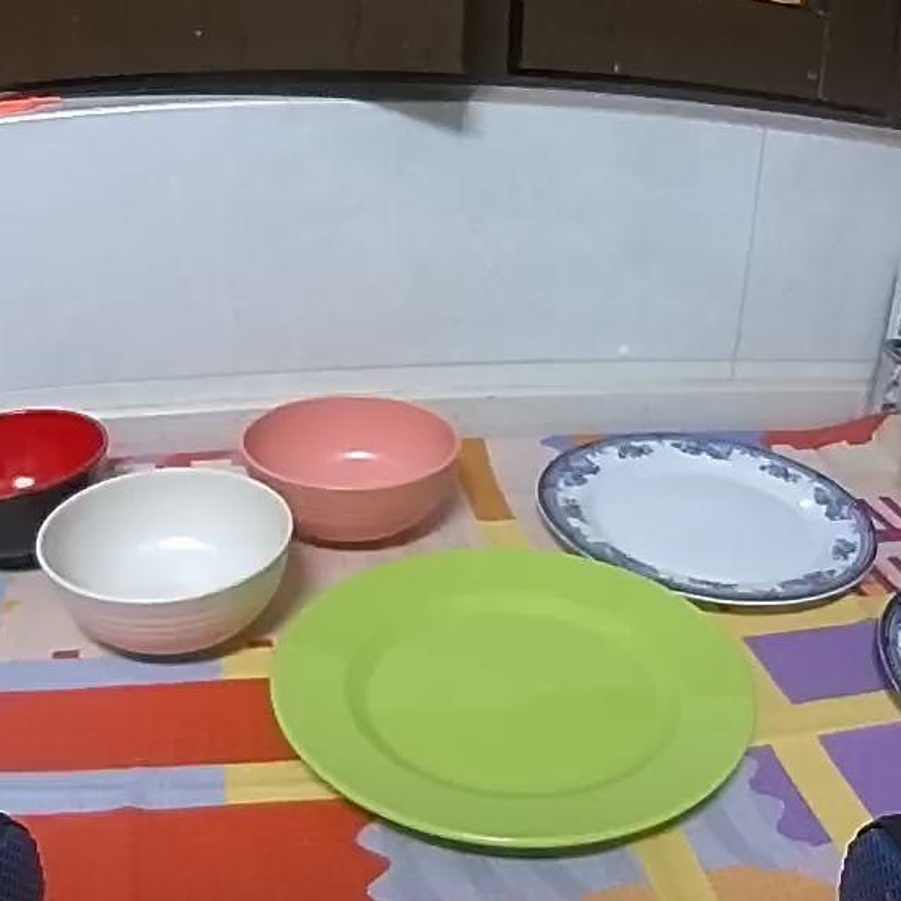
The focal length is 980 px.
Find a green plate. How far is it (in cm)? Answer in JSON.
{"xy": [467, 694], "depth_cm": 44.5}
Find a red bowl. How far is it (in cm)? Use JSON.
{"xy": [45, 450], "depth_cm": 56.3}
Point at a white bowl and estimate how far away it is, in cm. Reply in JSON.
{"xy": [159, 558], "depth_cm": 51.4}
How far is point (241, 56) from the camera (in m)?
0.54
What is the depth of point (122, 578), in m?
0.50
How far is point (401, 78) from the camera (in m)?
0.58
